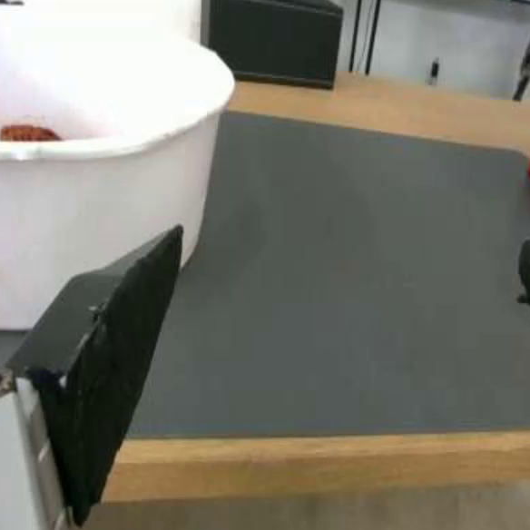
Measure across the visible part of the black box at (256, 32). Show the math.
Real span ~ 20.8 cm
Opposite edges: (201, 23), (338, 46)
Span in the image = sqrt((338 - 201)**2 + (46 - 23)**2) = 139 px
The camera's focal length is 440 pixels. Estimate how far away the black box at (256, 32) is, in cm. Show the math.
Depth = focal length * real span / span in the image = 440 * 20.8 / 139 = 65.8 cm
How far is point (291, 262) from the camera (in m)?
0.340
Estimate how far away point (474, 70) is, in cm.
329.6
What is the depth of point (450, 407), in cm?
26.5
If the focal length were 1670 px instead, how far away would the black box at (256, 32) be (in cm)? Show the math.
Depth = focal length * real span / span in the image = 1670 * 20.8 / 139 = 249.9 cm
